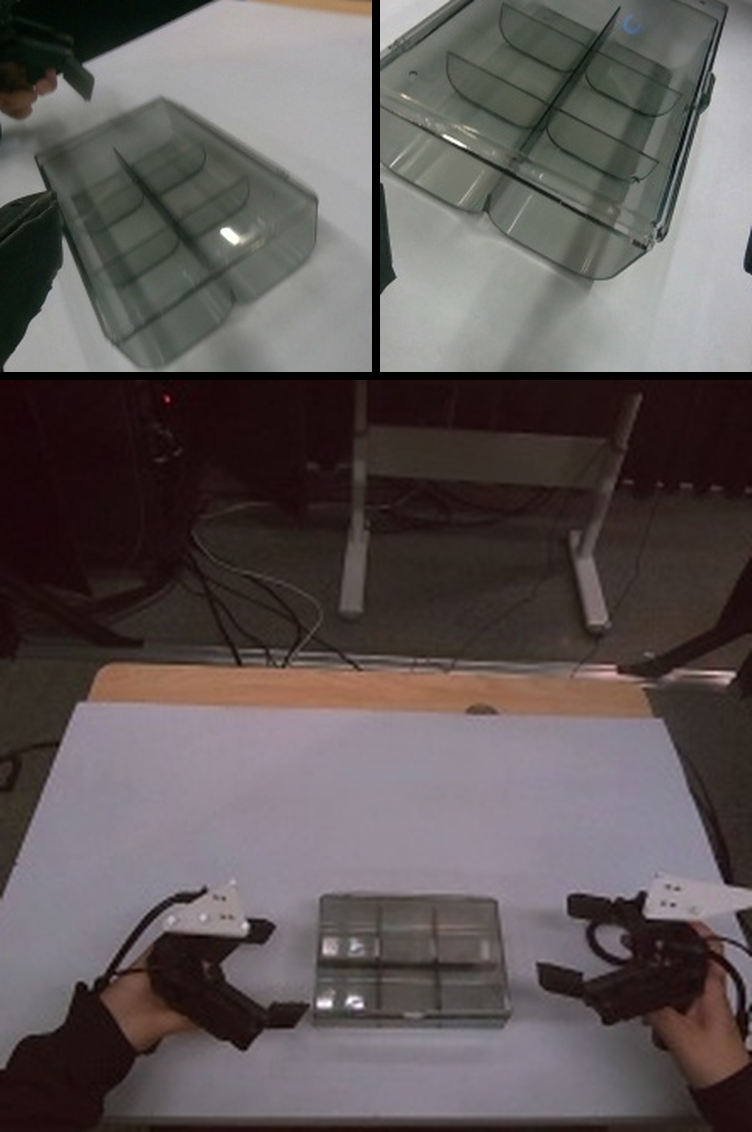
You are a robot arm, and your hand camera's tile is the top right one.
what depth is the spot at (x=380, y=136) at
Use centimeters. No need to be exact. 14 cm.
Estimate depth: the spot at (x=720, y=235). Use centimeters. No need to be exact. 20 cm.
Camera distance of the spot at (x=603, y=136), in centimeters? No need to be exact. 22 cm.
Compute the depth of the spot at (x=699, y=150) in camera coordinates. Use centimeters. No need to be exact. 24 cm.
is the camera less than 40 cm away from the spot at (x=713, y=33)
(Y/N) Y.
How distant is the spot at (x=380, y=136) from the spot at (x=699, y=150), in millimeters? 184 mm.
